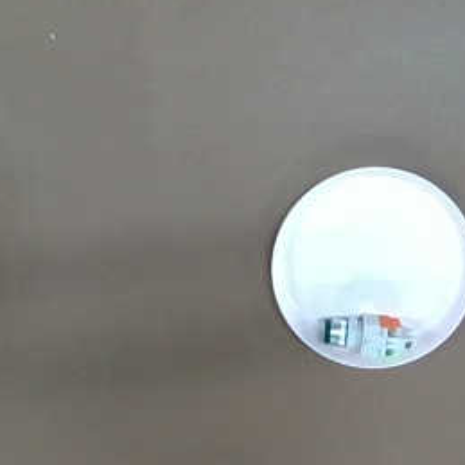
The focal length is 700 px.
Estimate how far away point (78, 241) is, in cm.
64.9
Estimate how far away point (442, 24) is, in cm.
60.4
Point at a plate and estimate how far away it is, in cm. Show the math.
Pixel: (372, 243)
Opposite edges: (374, 167), (374, 367)
Apparent span = 367 - 167 = 200 px
Real span ≈ 18.0 cm
Distance = focal length × real span / apparent span = 700 × 18.0 / 200 = 63.0 cm
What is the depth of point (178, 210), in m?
0.640
